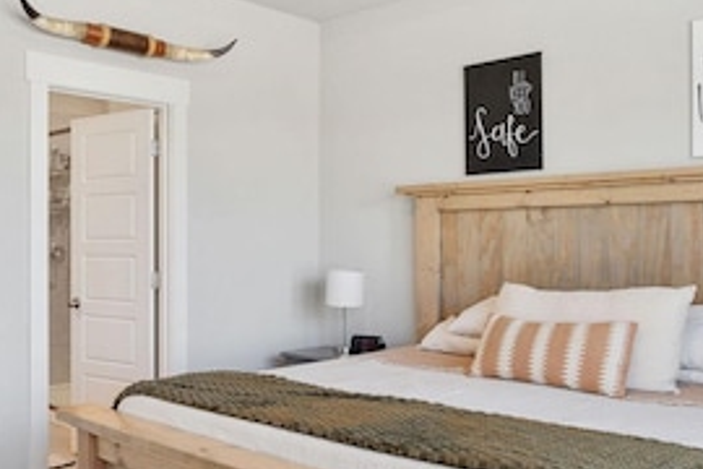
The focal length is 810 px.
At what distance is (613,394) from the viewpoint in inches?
107

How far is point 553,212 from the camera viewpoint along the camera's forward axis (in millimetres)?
3827

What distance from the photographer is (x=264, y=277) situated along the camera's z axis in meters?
4.59

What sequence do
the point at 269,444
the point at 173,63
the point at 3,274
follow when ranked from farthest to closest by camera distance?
the point at 173,63 > the point at 3,274 > the point at 269,444

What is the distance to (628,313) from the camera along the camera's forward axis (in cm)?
301

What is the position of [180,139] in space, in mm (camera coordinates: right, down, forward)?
(-892, -490, 4174)

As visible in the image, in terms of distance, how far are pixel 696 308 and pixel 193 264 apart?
243 centimetres

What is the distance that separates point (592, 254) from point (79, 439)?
2317 mm

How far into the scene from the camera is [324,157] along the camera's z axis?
16.1 feet

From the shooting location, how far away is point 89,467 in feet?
8.70

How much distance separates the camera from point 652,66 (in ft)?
11.7

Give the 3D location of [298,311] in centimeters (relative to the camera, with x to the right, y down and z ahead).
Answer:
(-32, 46, 478)

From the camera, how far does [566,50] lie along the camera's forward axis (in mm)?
3837

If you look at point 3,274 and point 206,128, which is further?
point 206,128

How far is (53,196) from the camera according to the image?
6111mm

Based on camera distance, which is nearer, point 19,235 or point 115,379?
point 19,235

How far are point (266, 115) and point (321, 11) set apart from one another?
693 mm

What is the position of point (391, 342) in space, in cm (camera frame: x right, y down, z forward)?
(22, 62, 457)

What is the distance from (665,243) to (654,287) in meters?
0.29

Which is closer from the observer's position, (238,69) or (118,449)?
(118,449)

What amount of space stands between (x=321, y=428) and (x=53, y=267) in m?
4.55

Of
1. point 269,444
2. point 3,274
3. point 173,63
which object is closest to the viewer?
point 269,444

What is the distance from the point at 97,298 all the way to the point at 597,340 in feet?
9.36
